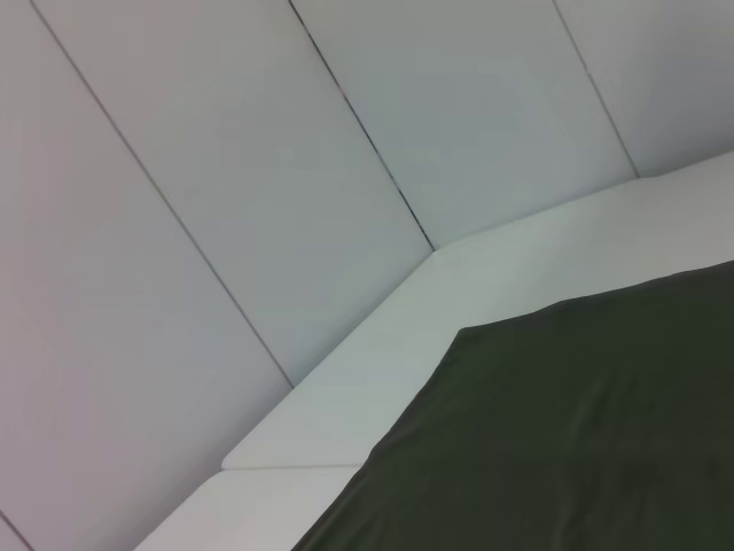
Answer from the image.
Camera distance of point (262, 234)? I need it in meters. 1.044
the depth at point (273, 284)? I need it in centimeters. 104.0
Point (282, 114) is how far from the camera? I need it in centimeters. 109.8
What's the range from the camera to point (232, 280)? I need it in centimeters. 100.2
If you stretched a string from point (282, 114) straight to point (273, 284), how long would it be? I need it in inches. 10.8
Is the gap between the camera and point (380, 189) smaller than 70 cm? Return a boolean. False
